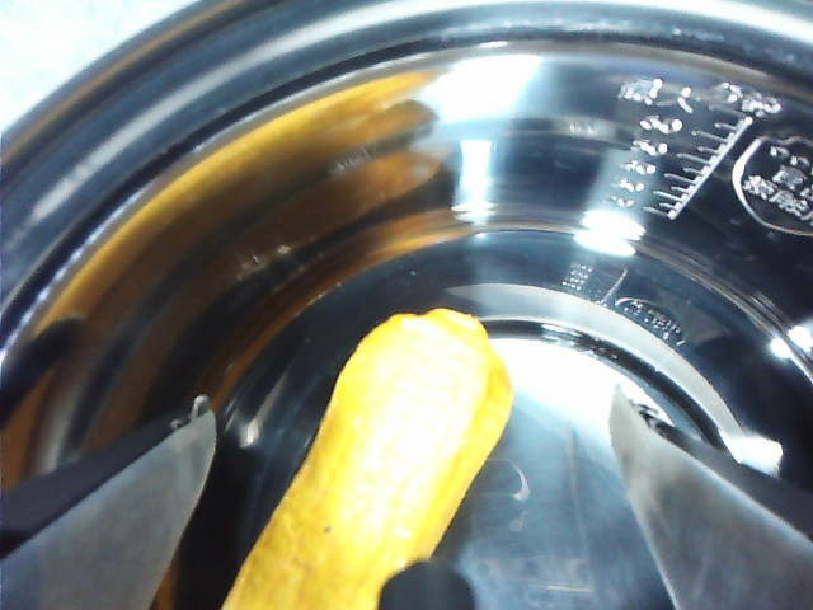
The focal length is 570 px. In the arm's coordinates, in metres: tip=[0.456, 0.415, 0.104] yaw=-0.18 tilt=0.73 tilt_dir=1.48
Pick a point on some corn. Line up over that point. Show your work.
Corn: at (389, 470)
Spot straight below the gripper: (416, 413)
Error right in the picture ≈ -0.006 m
Error up in the picture ≈ -0.013 m
Picture right, in the arm's axes = (cos(yaw), sin(yaw)) = (cos(-0.18), sin(-0.18)) = (0.984, -0.179)
Picture up, in the arm's axes = (-sin(yaw), cos(yaw)) = (0.179, 0.984)
Move = error right × picture right + error up × picture up = -0.006 × (0.984, -0.179) + (-0.013) × (0.179, 0.984) = (-0.008, -0.012) m
Goal = tip + move = (0.456, 0.415) + (-0.008, -0.012) = (0.448, 0.403) m
Length of the move = √((-0.008)² + (-0.012)²) = 0.014 m
Lined up before moving (within 0.02 m)? 0.014 < 0.02, so yes
